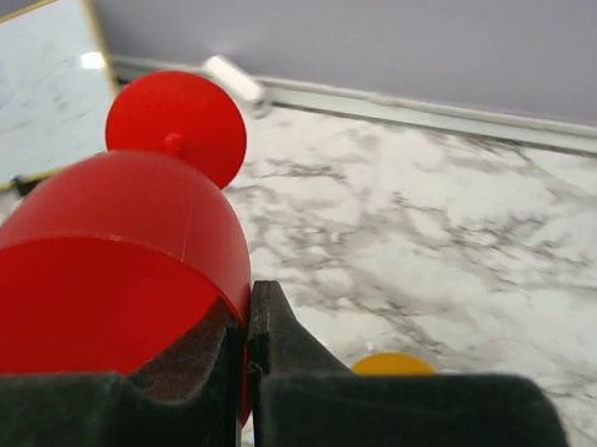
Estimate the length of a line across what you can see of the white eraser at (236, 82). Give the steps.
Real size ≈ 10.5 cm
Endpoints: (210, 58), (268, 111)
Apparent size = sqrt((268 - 210)^2 + (111 - 58)^2) = 79 px
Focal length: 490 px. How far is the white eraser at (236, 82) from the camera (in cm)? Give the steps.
Distance from the camera = focal length * real size / apparent size = 490 * 10.5 / 79 = 65.1 cm
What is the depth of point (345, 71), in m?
0.567
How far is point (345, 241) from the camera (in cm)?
53.3
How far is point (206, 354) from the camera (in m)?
0.088
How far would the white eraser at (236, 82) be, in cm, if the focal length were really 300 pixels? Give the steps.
Distance from the camera = focal length * real size / apparent size = 300 * 10.5 / 79 = 39.9 cm
